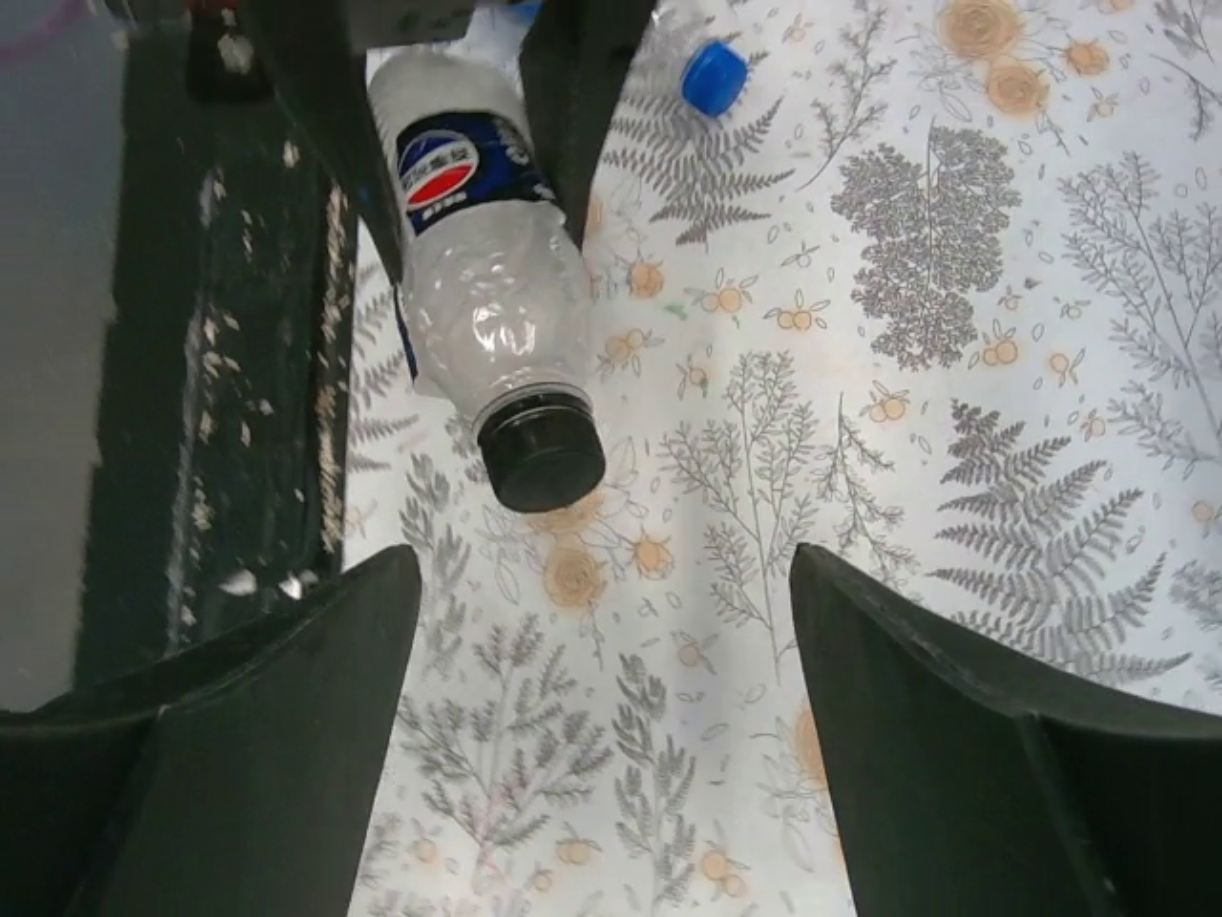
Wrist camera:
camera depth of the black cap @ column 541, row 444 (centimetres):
17.9
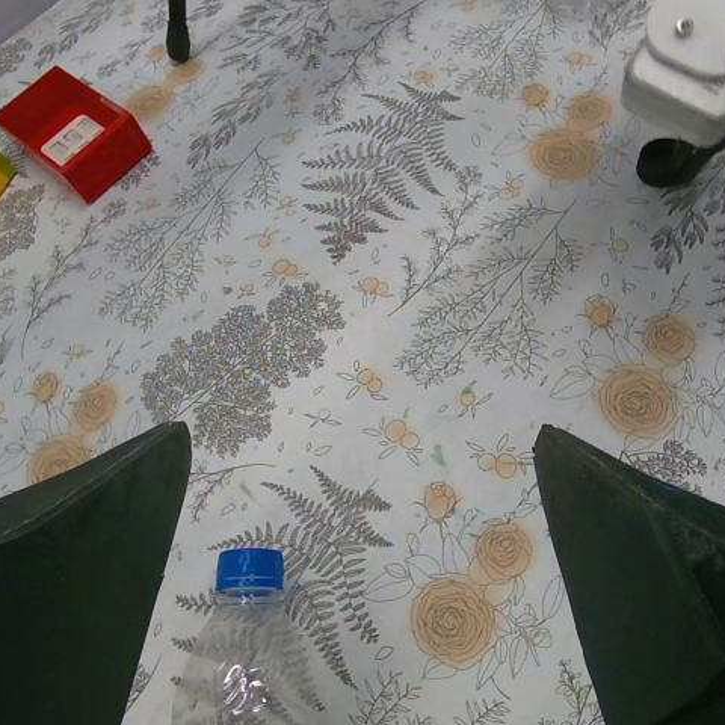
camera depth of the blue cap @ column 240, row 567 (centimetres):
26.0
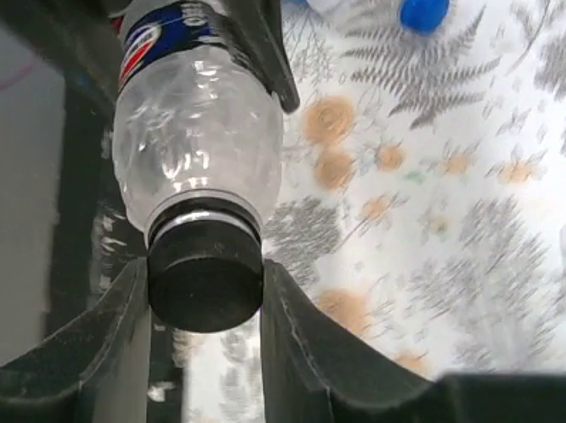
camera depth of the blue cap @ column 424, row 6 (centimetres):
35.7
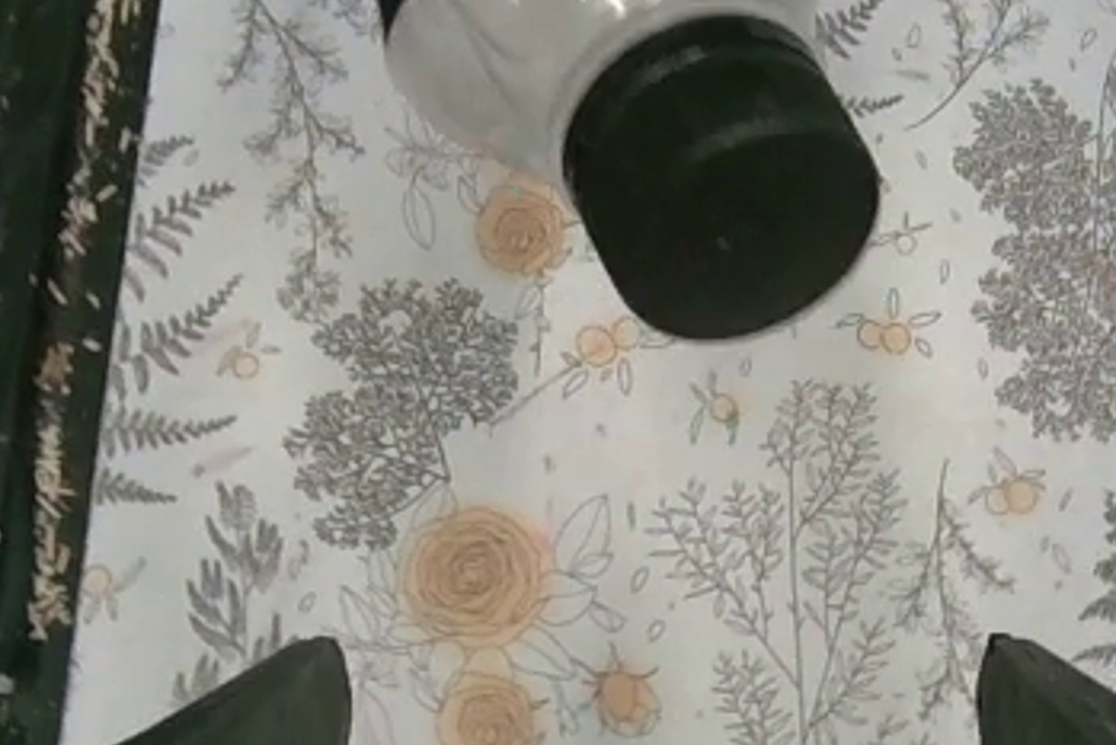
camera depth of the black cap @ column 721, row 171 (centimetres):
12.0
